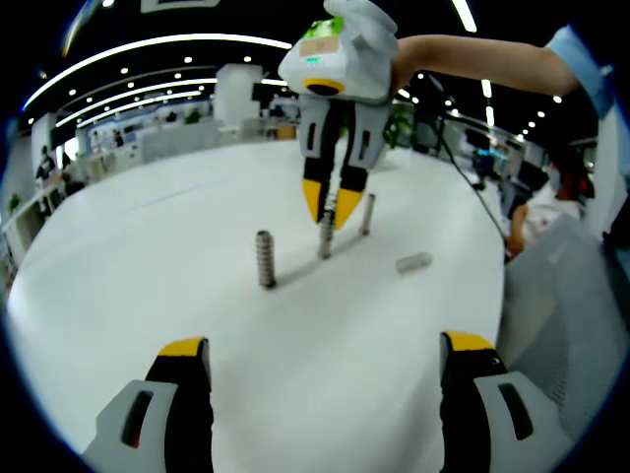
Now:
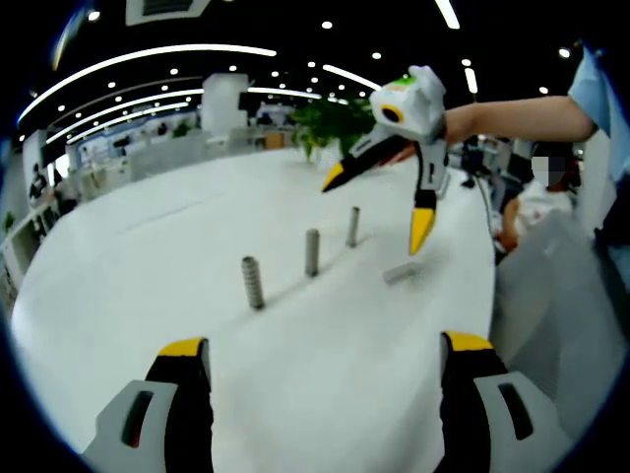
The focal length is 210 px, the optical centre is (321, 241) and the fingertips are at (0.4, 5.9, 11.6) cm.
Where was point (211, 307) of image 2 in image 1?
[219, 285]
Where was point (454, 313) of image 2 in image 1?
[463, 308]
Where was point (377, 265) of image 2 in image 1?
[389, 253]
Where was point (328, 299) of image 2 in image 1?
[339, 283]
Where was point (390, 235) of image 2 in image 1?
[403, 224]
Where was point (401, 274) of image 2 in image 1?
[413, 263]
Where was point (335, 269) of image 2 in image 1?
[347, 254]
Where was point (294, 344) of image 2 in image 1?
[305, 326]
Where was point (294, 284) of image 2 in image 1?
[306, 265]
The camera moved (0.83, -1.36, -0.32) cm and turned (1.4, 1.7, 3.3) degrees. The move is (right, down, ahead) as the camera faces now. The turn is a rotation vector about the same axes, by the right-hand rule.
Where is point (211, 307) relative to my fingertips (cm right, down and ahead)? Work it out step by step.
Same point in image 1: (219, 285)
Lens distortion: too large to triangulate
Depth by eye ≈ 18.6 cm
Right of the camera ≈ -11.3 cm
Down from the camera ≈ 6.8 cm
From the fingertips = (right, down, depth) − fingertips = (-11.3, 6.8, 18.6) − (0.4, 5.9, 11.6) = (-11.7, 0.9, 7.0) cm
If I closed now, would that point be between the fingertips? no
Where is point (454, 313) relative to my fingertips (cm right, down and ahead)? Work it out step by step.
Same point in image 1: (463, 308)
Lens distortion: too large to triangulate
Depth by eye ≈ 19.3 cm
Right of the camera ≈ 15.1 cm
Down from the camera ≈ 8.2 cm
From the fingertips = (right, down, depth) − fingertips = (15.1, 8.2, 19.3) − (0.4, 5.9, 11.6) = (14.7, 2.3, 7.7) cm
If I closed now, would that point be between the fingertips? no
